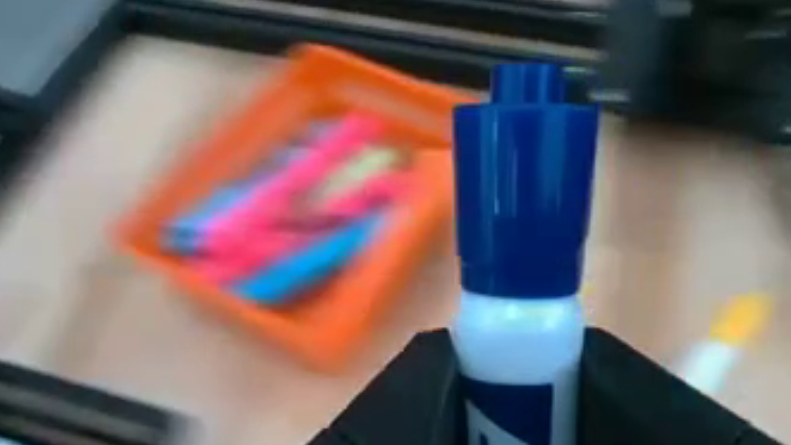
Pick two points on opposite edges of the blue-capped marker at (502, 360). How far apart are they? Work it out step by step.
Physical span ≈ 1.4 cm
Endpoints: (460, 360), (577, 362)
Span in pixels = sqrt((577 - 460)^2 + (362 - 360)^2) = 117 px
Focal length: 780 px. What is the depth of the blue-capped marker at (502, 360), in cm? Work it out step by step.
Depth = focal length * physical span / span in pixels = 780 * 1.4 / 117 = 9.3 cm
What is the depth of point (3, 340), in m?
0.36
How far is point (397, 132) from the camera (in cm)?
41.5
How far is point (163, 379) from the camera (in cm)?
35.0
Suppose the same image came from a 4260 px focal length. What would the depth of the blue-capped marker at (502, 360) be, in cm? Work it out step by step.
Depth = focal length * physical span / span in pixels = 4260 * 1.4 / 117 = 51.0 cm
